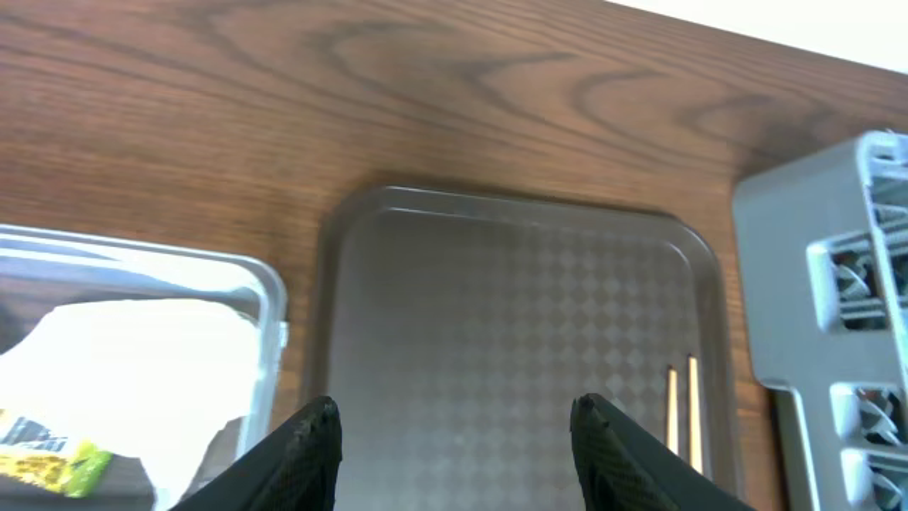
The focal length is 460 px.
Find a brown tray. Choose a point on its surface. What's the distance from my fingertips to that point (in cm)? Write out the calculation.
Where the fingertips would meet: pixel (452, 419), depth ≈ 9.5 cm
Brown tray: pixel (505, 304), depth ≈ 32.0 cm
Forward = object depth − fingertip depth = 32.0 − 9.5 = 22.5 cm
Right of the fingertips ≈ 3.4 cm
Down from the fingertips ≈ -0.1 cm
Distance = √(forward² + right² + down²) = √(22.5² + 3.4² + (-0.1)²) = 22.8 cm
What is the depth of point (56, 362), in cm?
23.6
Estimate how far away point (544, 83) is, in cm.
37.3
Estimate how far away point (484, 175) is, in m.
0.341
